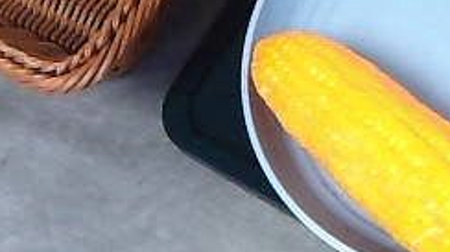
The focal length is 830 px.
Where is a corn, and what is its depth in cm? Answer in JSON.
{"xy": [402, 162], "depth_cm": 30.4}
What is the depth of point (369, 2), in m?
0.37
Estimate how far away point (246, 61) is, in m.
0.36
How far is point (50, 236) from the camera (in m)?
0.41
